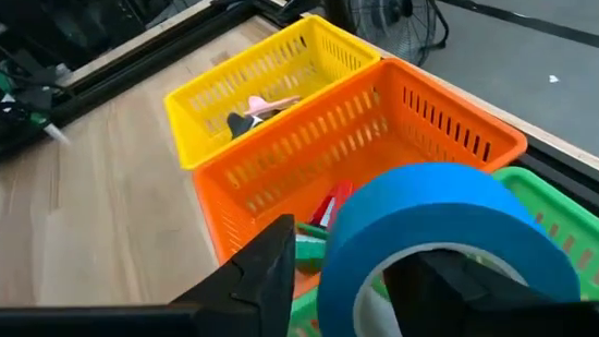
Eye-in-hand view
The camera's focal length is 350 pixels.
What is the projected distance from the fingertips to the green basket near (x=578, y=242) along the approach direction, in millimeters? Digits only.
21

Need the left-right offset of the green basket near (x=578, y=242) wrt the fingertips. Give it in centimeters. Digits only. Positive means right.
9.4

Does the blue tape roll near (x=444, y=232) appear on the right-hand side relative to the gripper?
Yes.

